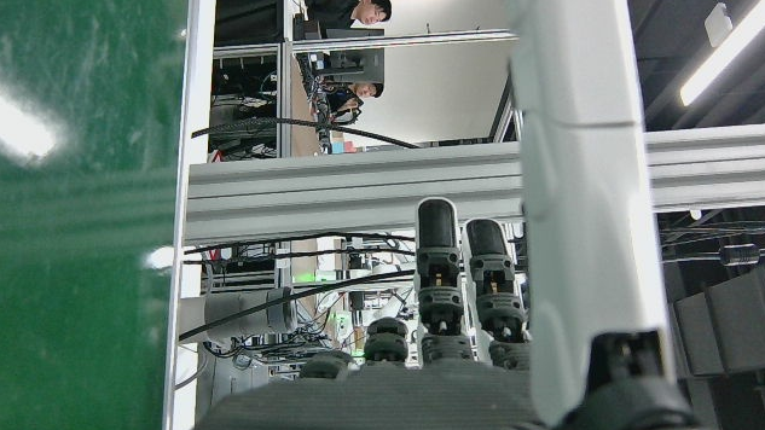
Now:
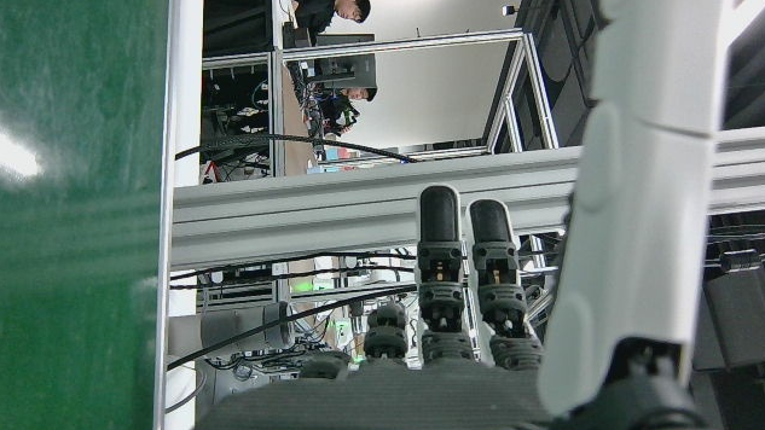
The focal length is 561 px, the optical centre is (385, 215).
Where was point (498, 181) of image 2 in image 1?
[498, 169]
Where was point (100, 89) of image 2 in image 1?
[125, 63]
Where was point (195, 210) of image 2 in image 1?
[206, 187]
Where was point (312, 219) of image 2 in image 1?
[317, 200]
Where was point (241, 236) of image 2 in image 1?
[248, 214]
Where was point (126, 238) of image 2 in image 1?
[143, 203]
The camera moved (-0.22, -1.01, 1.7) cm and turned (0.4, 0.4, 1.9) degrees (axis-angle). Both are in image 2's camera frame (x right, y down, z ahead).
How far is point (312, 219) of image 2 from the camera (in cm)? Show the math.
Same point in image 1: (317, 200)
Lens distortion: small
Without the rotation = (317, 200) rotated by (-0.4, -0.4, -1.9) degrees = (313, 206)
Disparity in y = 206 − 219 = -13 px
Pixels from centre = 206 − 215 = -9 px
Depth = (focal length × move down − pixels from centre × move ahead) ÷ disparity = (561 × (-1.01) − (-9) × 1.7) ÷ (-13) = (-566.61 − (-15.3)) ÷ (-13) = -551.31 ÷ (-13) = 42.4 cm
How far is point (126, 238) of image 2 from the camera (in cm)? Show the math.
Same point in image 1: (143, 203)
Lens distortion: small
Without the rotation = (143, 203) rotated by (-0.4, -0.4, -1.9) degrees = (138, 215)
Disparity in y = 215 − 238 = -23 px
Pixels from centre = 215 − 215 = 0 px
Depth = (focal length × move down − pixels from centre × move ahead) ÷ disparity = (561 × (-1.01) − 0 × 1.7) ÷ (-23) = (-566.61 − 0) ÷ (-23) = -566.61 ÷ (-23) = 24.6 cm
